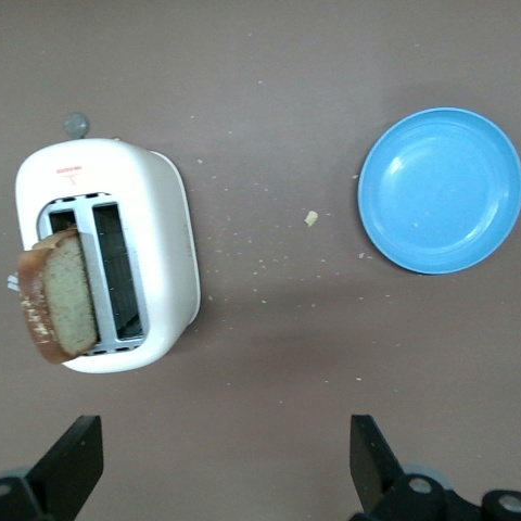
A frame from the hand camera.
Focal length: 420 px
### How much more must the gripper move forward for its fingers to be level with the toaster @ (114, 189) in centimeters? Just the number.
22.4

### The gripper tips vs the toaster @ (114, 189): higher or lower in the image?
lower

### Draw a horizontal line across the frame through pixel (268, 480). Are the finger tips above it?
yes

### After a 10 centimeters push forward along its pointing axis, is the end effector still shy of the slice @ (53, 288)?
yes

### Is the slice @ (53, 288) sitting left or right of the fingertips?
left

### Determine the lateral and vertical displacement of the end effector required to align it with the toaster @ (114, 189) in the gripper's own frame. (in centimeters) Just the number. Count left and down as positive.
11.6, -11.1

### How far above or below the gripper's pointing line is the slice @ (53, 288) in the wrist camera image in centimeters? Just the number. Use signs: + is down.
-2.8

